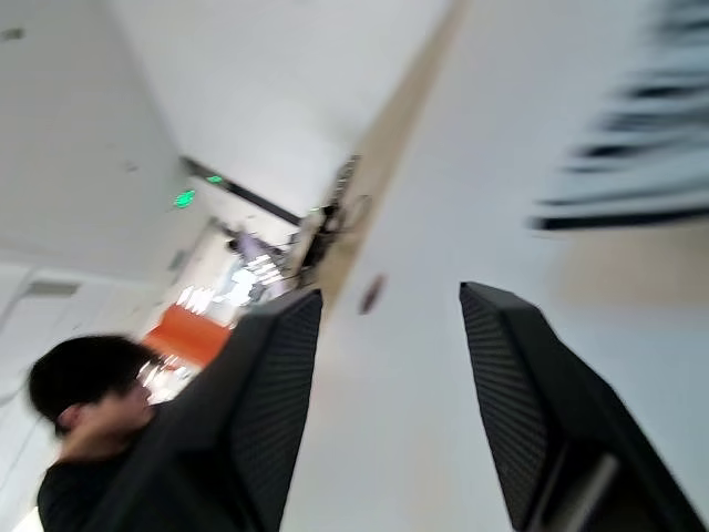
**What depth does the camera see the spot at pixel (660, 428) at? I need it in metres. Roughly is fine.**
0.11

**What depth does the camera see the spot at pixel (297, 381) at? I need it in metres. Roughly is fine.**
0.08

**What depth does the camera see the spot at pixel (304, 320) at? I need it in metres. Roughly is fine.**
0.09

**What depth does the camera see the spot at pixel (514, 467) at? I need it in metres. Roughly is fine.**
0.07

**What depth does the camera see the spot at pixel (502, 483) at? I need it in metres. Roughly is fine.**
0.07

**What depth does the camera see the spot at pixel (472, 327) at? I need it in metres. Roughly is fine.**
0.09

